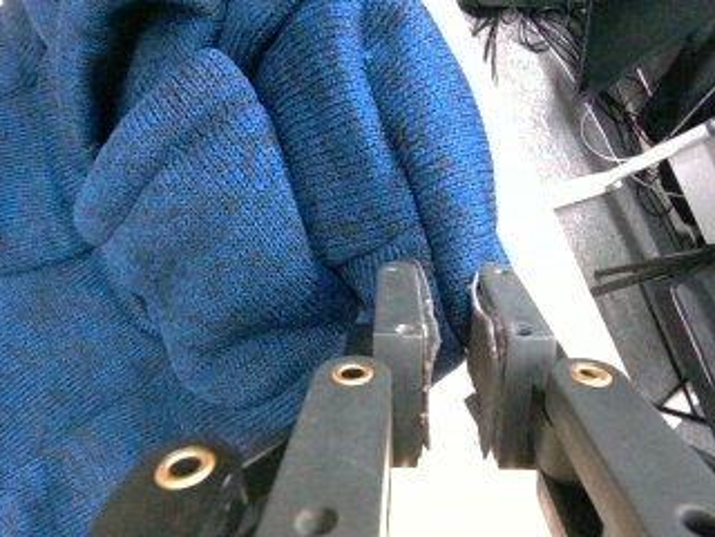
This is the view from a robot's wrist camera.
Hey, which is nearer the camera, the point at [593, 130] or the point at [262, 298]? Answer: The point at [262, 298]
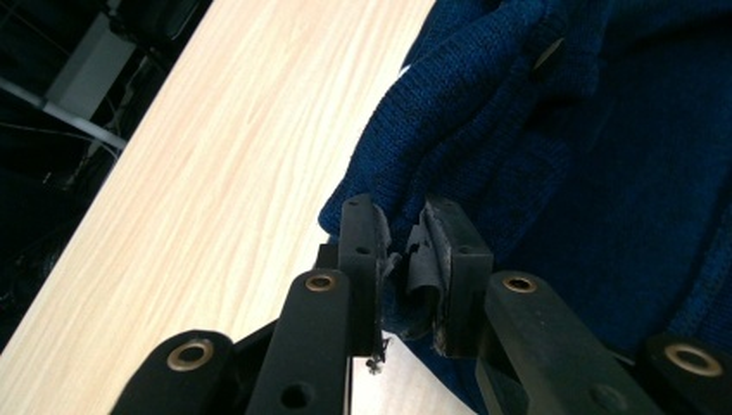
Hey, which is nearer the camera, the point at [342, 144] or the point at [59, 85]? Answer: The point at [342, 144]
